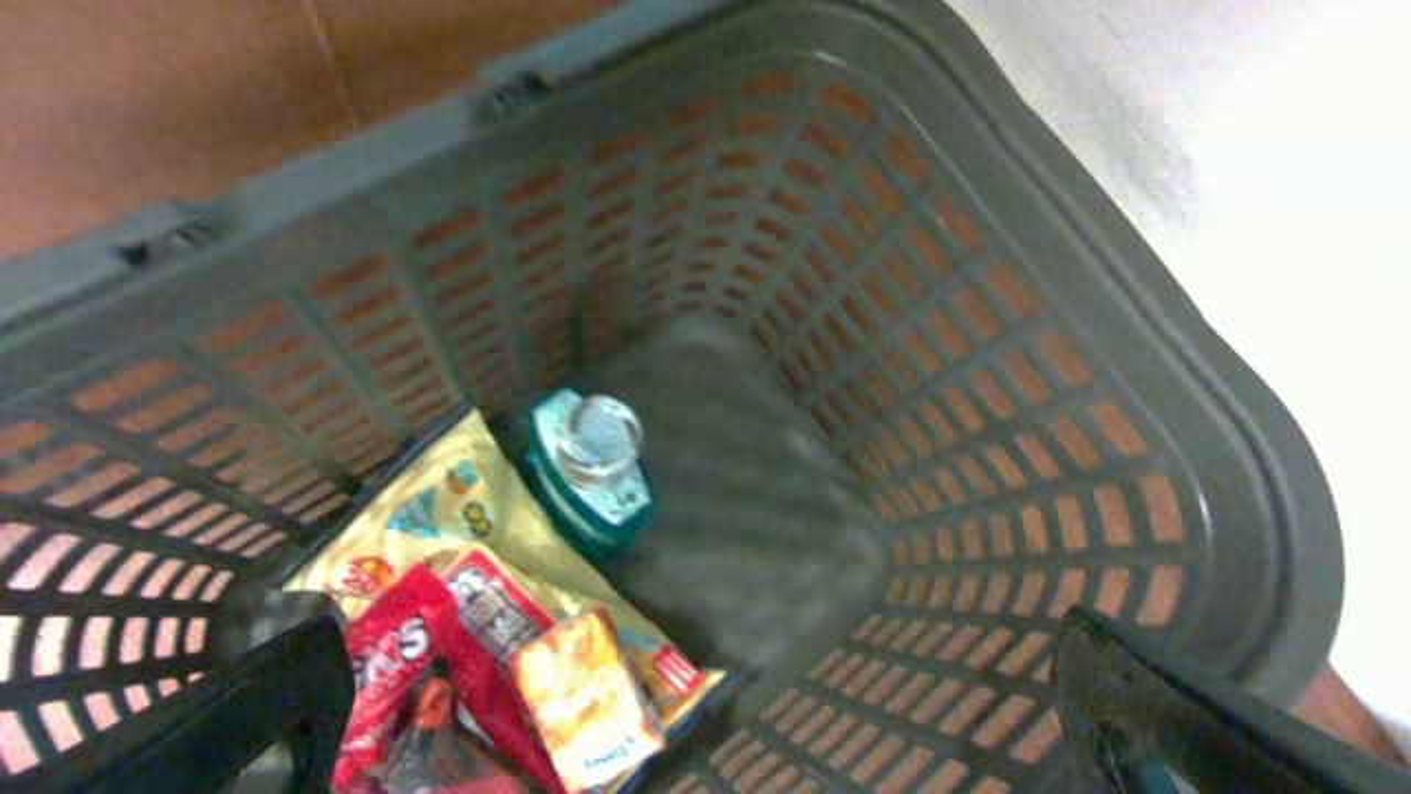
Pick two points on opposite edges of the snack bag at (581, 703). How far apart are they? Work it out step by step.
Actual size ≈ 4.9 cm
Opposite edges: (539, 725), (632, 679)
Size in pixels = √((632 - 539)² + (725 - 679)²) = 104 px
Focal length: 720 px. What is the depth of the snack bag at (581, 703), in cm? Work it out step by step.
Depth = focal length · actual size / size in pixels = 720 · 4.9 / 104 = 33.9 cm
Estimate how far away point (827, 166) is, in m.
0.33
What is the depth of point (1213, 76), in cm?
42.4
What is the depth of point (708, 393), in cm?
47.5
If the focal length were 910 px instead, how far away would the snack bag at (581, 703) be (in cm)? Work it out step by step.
Depth = focal length · actual size / size in pixels = 910 · 4.9 / 104 = 42.9 cm
